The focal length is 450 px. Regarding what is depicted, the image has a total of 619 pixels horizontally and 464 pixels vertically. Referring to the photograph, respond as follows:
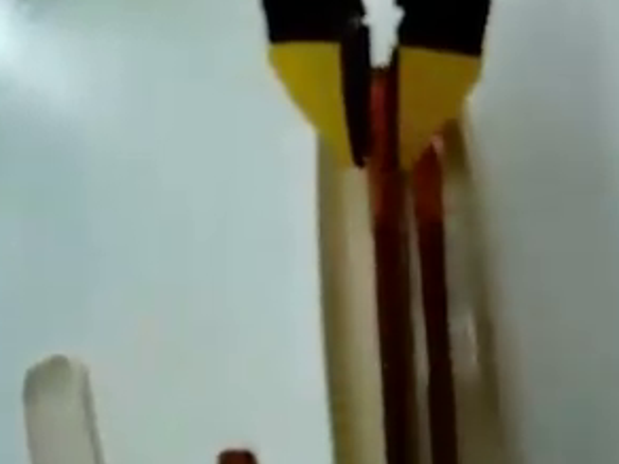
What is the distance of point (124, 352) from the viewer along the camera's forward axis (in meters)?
0.18

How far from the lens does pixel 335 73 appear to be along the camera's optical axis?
11.4cm

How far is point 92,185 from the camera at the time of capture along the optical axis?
23.3 centimetres

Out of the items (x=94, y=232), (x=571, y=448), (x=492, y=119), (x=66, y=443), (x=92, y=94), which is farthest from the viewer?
(x=92, y=94)

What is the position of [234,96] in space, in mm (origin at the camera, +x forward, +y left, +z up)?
(211, 39, 67)

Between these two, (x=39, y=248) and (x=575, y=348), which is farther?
(x=39, y=248)

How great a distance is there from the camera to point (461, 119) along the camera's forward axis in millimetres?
159

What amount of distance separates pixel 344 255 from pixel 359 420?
57 millimetres

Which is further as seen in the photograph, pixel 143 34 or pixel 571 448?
pixel 143 34

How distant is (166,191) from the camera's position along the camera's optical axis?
204 mm

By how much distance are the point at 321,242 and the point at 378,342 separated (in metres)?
0.04

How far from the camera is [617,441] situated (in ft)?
0.33

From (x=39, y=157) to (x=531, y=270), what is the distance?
0.32 m

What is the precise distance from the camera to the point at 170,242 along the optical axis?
19.1 centimetres

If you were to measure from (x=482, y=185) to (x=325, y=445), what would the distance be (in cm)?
10.5

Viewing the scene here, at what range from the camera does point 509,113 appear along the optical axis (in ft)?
0.51

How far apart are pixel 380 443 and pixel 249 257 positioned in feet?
0.28

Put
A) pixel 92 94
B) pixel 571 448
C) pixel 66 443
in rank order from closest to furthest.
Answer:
pixel 571 448
pixel 66 443
pixel 92 94

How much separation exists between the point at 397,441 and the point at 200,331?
0.09 meters

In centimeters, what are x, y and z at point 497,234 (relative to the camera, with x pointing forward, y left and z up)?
(14.0, -6.2, 0.1)

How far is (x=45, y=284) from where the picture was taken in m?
0.22

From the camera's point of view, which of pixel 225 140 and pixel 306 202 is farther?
pixel 225 140

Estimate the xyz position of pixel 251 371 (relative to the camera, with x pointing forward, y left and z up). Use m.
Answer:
(0.154, 0.022, -0.049)
